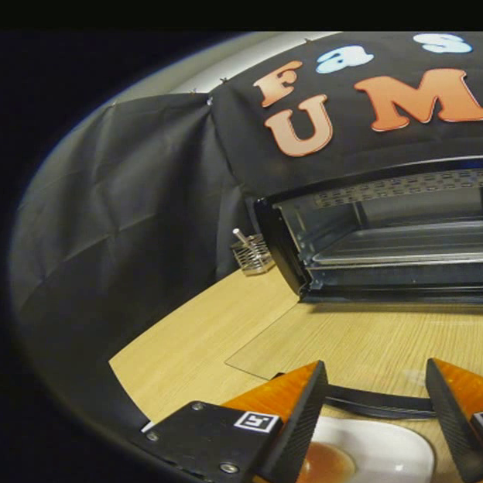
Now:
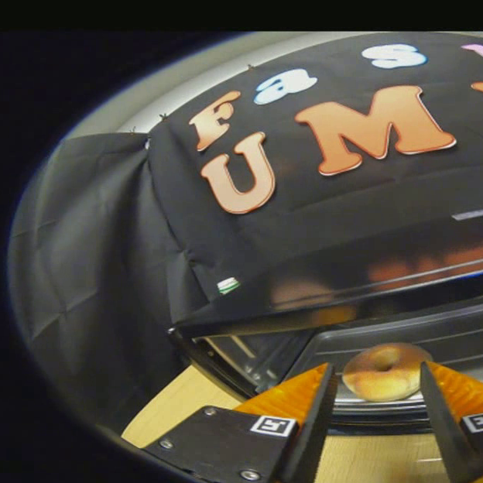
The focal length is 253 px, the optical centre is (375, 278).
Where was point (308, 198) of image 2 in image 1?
[359, 147]
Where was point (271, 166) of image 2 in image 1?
[330, 120]
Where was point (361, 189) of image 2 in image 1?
[406, 144]
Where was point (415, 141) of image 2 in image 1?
[456, 112]
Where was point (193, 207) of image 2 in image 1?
[253, 151]
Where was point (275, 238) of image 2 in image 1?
[327, 180]
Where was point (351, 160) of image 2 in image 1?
[400, 121]
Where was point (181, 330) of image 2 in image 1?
[269, 204]
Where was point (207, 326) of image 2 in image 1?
[292, 197]
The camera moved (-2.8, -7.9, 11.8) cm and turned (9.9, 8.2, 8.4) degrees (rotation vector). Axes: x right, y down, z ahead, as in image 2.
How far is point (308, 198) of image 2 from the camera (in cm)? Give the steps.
Same point in image 1: (359, 147)
Lens distortion: too large to triangulate
Estimated depth ≈ 71.9 cm
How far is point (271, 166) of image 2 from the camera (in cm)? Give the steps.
Same point in image 1: (330, 120)
Lens distortion: too large to triangulate
Estimated depth ≈ 67.8 cm
